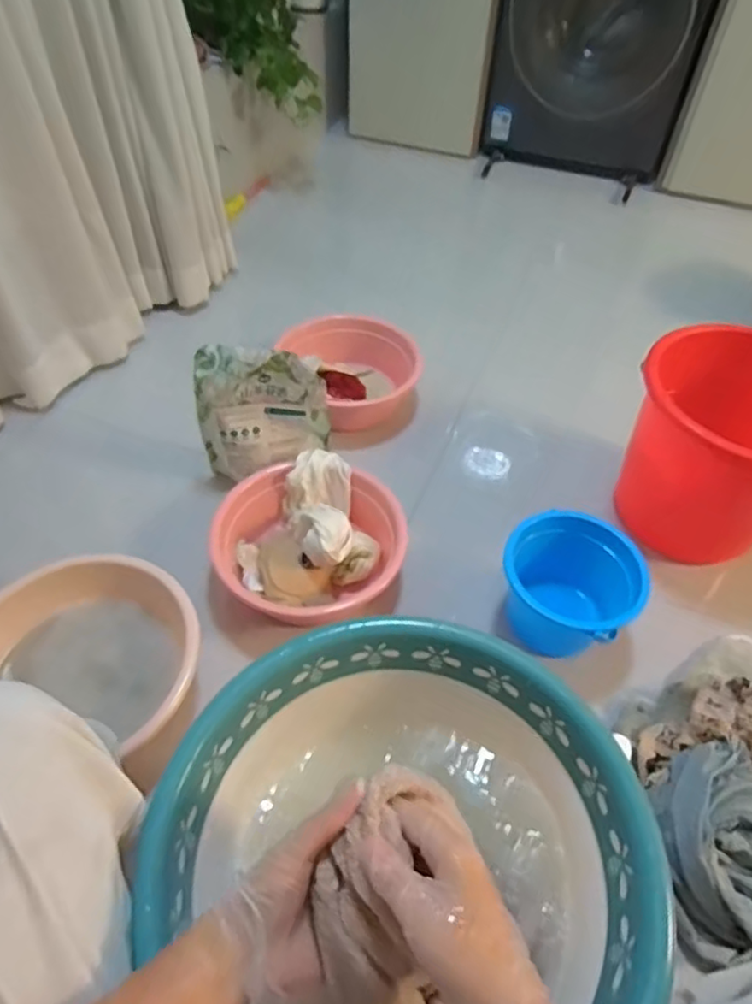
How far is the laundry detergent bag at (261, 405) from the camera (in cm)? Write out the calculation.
Endpoints: (195, 411), (328, 411)
Real size: about 22.7 cm
Size in the image = 328 - 195 = 133 px
Focal length: about 630 px
Distance = focal length * real size / size in the image = 630 * 22.7 / 133 = 107.5 cm
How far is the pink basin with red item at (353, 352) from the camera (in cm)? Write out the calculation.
Endpoints: (315, 318), (386, 422)
Real size: about 26.8 cm
Size in the image = sqrt((386 - 315)^2 + (422 - 318)^2) = 126 px
Distance = focal length * real size / size in the image = 630 * 26.8 / 126 = 134.0 cm
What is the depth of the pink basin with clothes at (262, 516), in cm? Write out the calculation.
Endpoints: (208, 542), (408, 542)
Real size: about 32.4 cm
Size in the image = 408 - 208 = 200 px
Distance = focal length * real size / size in the image = 630 * 32.4 / 200 = 102.1 cm
